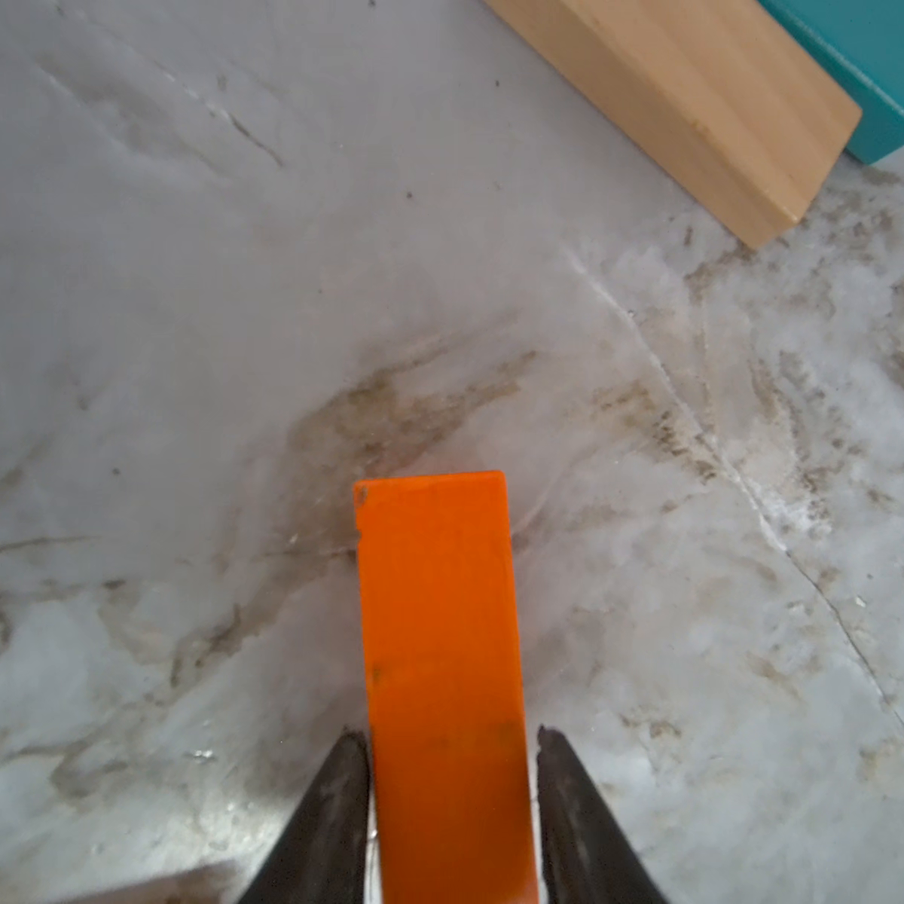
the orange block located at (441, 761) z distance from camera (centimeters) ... 8.6
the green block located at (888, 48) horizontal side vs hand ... right
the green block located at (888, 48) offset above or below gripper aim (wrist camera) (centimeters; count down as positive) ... -11.5
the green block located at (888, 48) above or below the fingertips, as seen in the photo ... above
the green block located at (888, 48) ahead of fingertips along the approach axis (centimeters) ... 7.6
